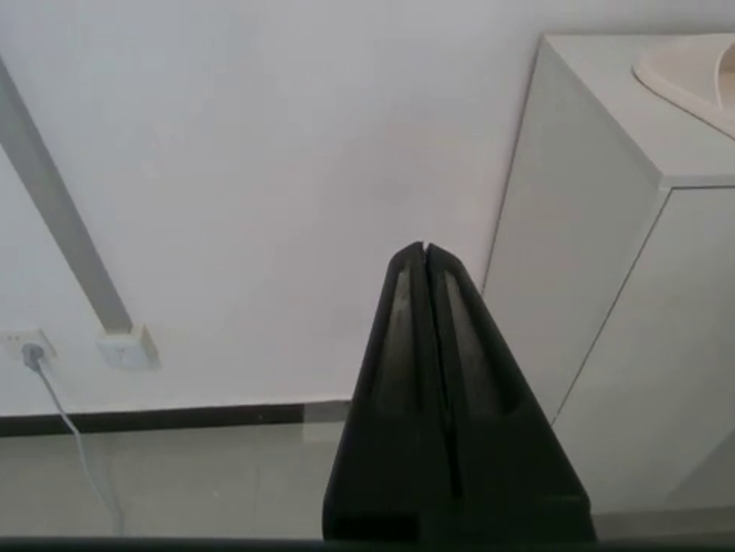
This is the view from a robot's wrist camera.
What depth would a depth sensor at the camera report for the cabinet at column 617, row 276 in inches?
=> around 12.0 in
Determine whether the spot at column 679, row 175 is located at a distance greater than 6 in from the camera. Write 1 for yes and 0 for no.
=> 1
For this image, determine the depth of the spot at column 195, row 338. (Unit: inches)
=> around 25.7 in
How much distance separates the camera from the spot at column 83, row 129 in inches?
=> around 17.9 in
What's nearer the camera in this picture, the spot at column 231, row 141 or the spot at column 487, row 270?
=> the spot at column 231, row 141
